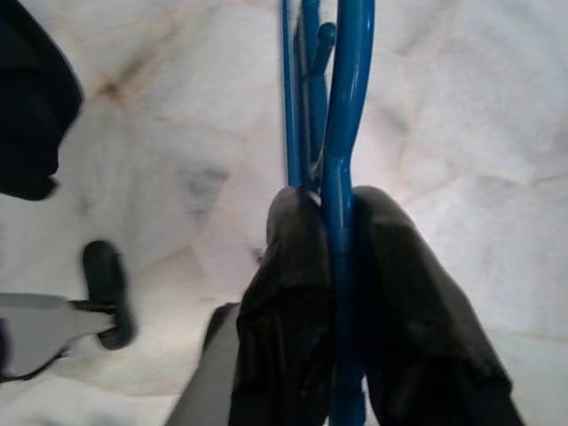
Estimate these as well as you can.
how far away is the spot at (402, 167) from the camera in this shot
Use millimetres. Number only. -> 651
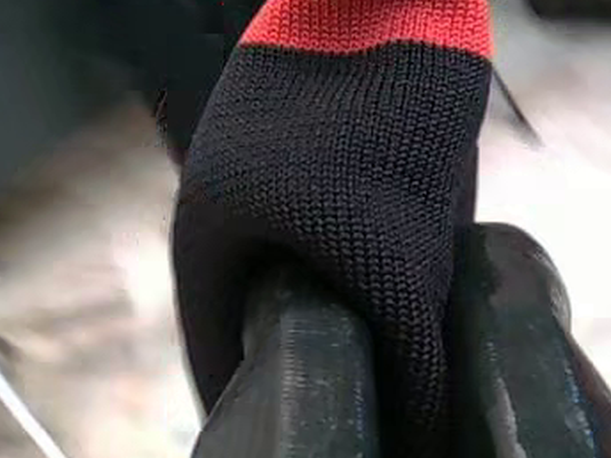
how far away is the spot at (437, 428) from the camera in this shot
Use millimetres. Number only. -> 68
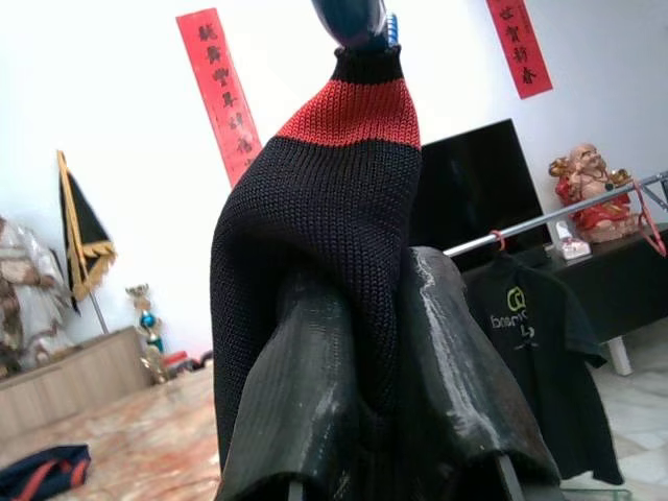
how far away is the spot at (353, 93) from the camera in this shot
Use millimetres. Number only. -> 88
